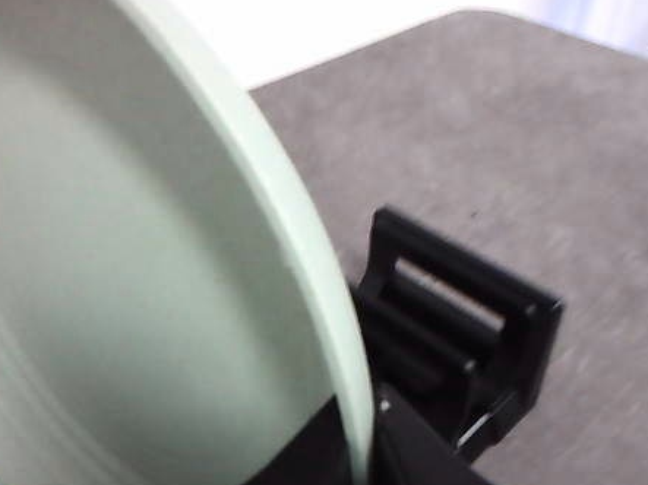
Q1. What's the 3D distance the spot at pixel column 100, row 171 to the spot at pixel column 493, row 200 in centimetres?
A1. 42.2 centimeters

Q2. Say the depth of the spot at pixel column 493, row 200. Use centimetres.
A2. 52.5 centimeters

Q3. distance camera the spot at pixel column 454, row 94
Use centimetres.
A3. 67.2 centimeters

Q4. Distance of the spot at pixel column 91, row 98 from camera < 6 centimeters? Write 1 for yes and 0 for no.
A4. 0

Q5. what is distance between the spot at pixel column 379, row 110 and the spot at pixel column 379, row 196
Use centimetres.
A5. 14.7 centimeters

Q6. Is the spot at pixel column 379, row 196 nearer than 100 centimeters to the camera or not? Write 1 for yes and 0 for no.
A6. 1

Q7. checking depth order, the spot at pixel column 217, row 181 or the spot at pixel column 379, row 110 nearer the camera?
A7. the spot at pixel column 217, row 181

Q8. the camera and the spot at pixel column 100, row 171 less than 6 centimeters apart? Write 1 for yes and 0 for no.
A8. 0

